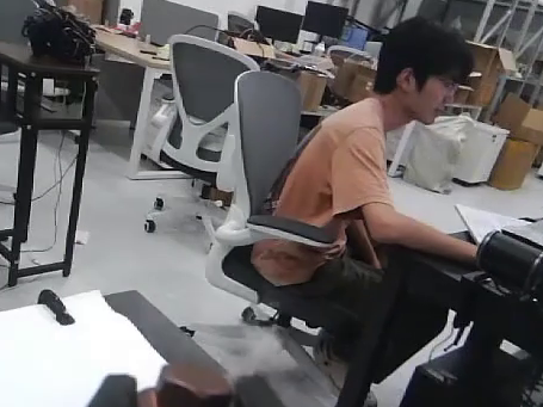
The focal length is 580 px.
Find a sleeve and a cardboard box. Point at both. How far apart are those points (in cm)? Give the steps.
Sleeve: at (359, 170), depth ≈ 149.5 cm
Cardboard box: at (529, 124), depth ≈ 547.9 cm
Gap in the image plane ≈ 291.9 cm
Depth gap = 547.9 - 149.5 = 398.4 cm
Total distance = √(gap in the image plane² + depth gap²) = √(291.9² + 398.4²) = 493.9 cm
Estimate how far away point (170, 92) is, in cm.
348.7
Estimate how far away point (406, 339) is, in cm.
160.4
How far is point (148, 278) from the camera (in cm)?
255.2
